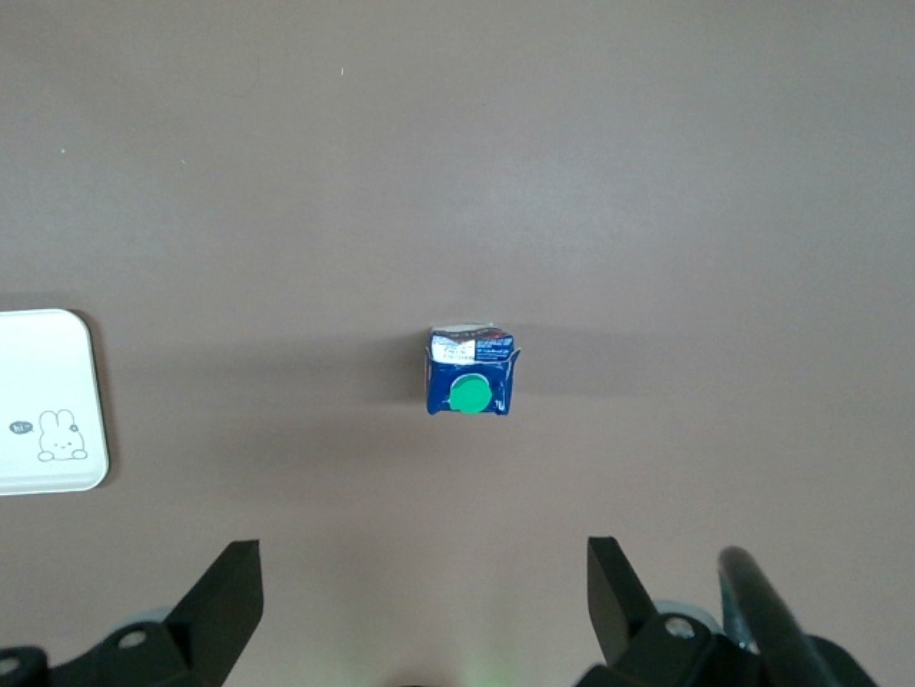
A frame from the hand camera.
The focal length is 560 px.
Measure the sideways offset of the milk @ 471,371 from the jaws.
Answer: 2.2 centimetres right or so.
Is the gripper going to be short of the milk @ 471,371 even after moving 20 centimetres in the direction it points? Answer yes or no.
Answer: yes
